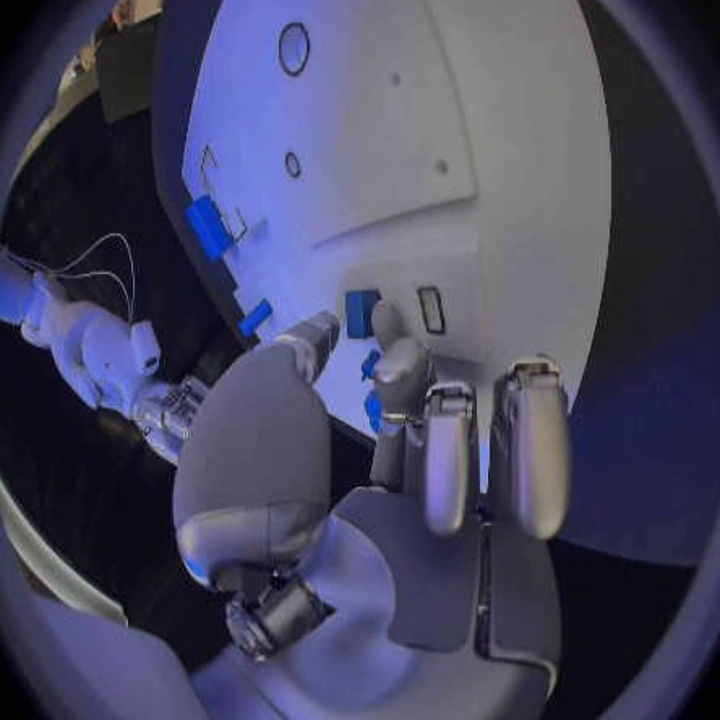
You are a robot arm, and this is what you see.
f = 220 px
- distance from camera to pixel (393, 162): 3.0 inches
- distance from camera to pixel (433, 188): 2.9 inches
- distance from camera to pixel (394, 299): 4.8 inches
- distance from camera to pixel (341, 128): 3.1 inches
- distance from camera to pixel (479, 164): 2.4 inches
